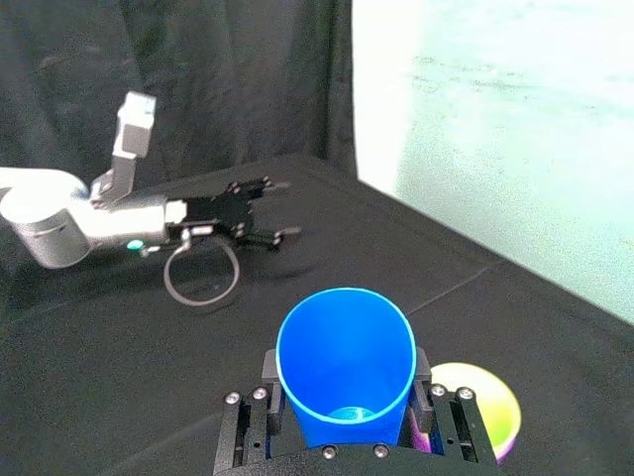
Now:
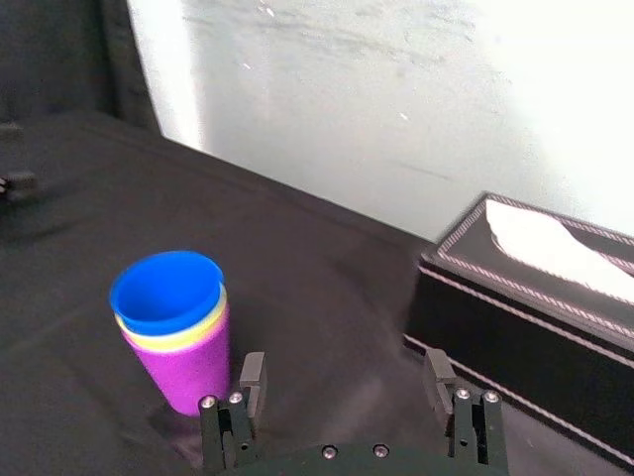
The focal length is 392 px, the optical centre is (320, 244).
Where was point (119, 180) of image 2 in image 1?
[341, 229]
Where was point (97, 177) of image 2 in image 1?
[322, 223]
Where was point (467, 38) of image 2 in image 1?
out of view
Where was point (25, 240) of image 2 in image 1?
[272, 278]
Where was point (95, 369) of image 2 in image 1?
hidden
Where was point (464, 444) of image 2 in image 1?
on the gripper
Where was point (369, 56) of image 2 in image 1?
[610, 122]
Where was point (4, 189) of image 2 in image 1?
[277, 241]
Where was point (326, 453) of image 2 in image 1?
on the gripper
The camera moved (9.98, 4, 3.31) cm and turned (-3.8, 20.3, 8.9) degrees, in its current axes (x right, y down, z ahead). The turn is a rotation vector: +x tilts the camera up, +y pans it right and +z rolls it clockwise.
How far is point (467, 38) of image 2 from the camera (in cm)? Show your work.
In image 1: out of view, so can't triangulate
Estimated depth ≈ 56.6 cm
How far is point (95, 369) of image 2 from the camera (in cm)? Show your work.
In image 1: hidden, so can't triangulate
Estimated depth ≈ 30.6 cm
